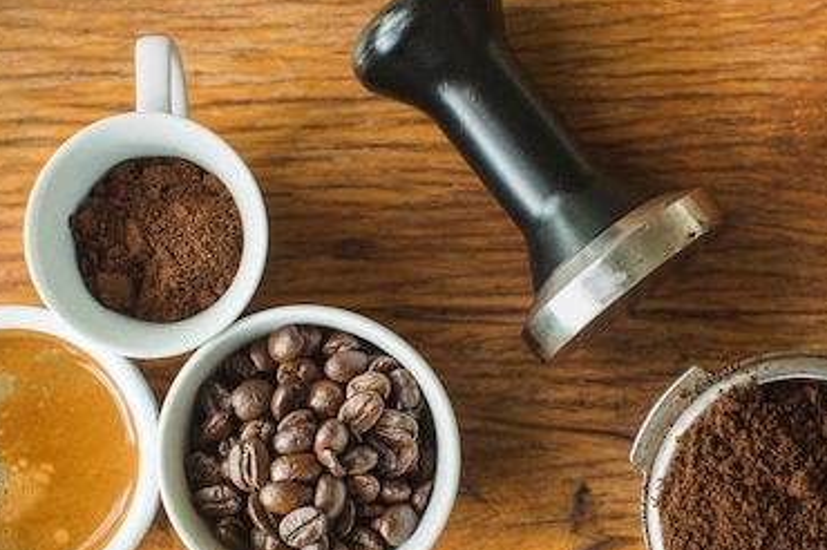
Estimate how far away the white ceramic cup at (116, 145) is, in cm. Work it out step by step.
Edge pixels: (164, 36), (142, 360)
True size ≈ 7.9 cm
Size in the image = √((164 - 142)² + (360 - 36)²) = 325 px
Focal length ≈ 1910 px
Depth = focal length × true size / size in the image = 1910 × 7.9 / 325 = 46.4 cm
